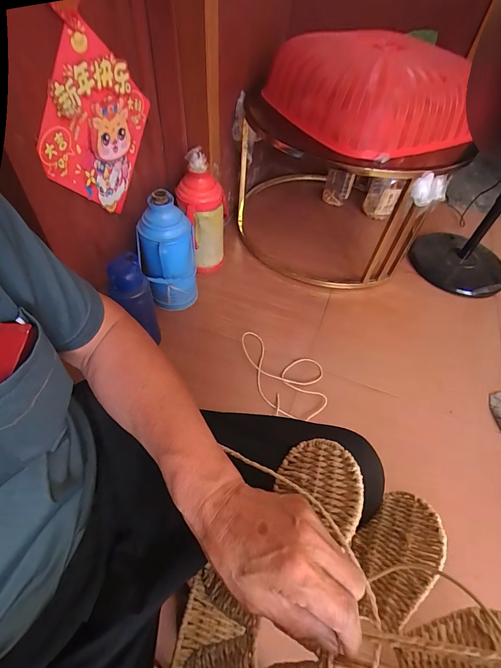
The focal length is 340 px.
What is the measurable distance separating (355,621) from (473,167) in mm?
2207

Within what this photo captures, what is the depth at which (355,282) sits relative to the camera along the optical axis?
4.163ft

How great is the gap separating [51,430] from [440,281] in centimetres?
137.3

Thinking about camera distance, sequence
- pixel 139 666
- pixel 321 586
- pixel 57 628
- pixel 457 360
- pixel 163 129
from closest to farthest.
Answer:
pixel 321 586
pixel 57 628
pixel 139 666
pixel 163 129
pixel 457 360

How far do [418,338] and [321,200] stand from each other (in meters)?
0.78

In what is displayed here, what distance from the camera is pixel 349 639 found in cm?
24.4

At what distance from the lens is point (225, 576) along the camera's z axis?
26.6cm

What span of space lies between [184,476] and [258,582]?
0.328 ft

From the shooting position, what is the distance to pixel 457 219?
1.55m

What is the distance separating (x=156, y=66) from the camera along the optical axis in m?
0.87

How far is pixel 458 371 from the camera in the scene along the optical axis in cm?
108.2

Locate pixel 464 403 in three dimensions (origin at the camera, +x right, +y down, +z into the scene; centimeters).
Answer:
(62.8, 20.3, 101.0)

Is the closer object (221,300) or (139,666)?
(139,666)

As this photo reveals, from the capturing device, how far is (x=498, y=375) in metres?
1.08

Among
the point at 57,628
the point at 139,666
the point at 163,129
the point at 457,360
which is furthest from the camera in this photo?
the point at 457,360

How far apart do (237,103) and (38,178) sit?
0.66 m

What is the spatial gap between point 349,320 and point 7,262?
104.8 cm

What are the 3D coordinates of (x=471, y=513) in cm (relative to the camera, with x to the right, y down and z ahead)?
(53.2, 43.1, 82.7)

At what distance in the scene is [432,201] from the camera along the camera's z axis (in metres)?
1.01

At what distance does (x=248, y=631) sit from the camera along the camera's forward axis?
1.111ft

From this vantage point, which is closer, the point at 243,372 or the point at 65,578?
the point at 65,578

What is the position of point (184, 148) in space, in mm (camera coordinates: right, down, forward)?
(-193, -544, 1009)

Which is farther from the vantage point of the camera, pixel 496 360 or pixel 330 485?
pixel 496 360
